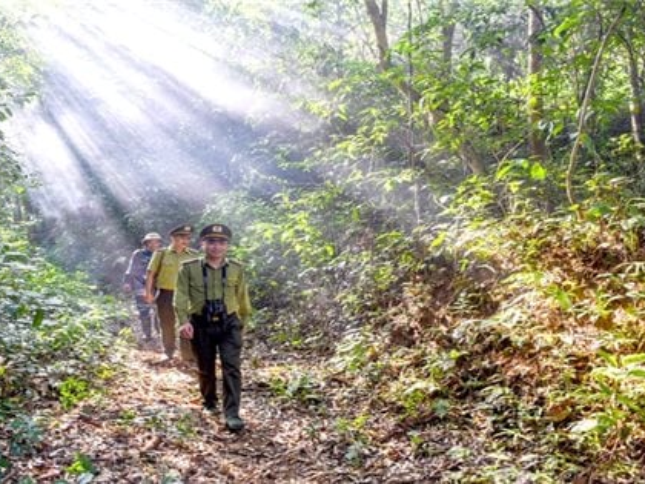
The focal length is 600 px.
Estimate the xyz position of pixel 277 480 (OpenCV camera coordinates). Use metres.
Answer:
(-0.40, 2.10, 5.25)

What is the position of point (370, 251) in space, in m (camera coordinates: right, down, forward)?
(0.88, 0.17, 11.14)

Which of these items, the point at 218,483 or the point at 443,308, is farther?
the point at 443,308

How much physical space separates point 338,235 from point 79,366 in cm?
649

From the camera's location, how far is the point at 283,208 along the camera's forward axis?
1533cm

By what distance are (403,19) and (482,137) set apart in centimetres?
1479

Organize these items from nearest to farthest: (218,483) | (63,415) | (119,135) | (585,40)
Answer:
(218,483), (63,415), (585,40), (119,135)

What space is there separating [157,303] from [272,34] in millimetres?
13429

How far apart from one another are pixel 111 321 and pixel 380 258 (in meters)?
6.63

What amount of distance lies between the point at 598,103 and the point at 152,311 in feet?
28.3

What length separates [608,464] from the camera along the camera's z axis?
4.71 m

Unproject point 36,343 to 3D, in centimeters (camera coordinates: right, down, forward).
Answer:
(-367, 130, 735)

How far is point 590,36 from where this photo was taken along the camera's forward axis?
8454 mm

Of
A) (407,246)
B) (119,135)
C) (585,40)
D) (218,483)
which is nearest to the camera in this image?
(218,483)

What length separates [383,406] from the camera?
6884 mm

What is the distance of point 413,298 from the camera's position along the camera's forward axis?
28.5 feet

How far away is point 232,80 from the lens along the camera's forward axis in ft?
67.1

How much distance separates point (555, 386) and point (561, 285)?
1286 millimetres

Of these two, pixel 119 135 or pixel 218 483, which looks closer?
pixel 218 483

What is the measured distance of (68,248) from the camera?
24971mm

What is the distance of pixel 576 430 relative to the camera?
4.91 m

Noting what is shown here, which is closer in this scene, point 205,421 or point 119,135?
point 205,421

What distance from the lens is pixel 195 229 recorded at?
20.1m
